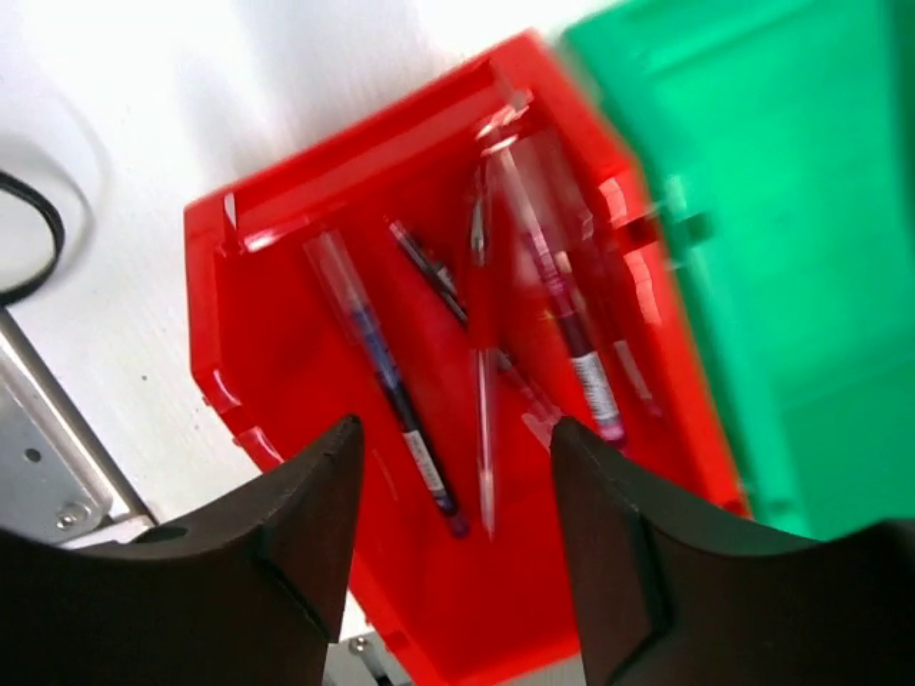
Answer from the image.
Q1. Should the end effector go left or right so it's aligned with the pen at pixel [329, 256]?
A1. left

Q2. fingertips to the pen at pixel [329, 256], forward component along the tool axis only in cm? Round it. Spell it out.
A2. eight centimetres

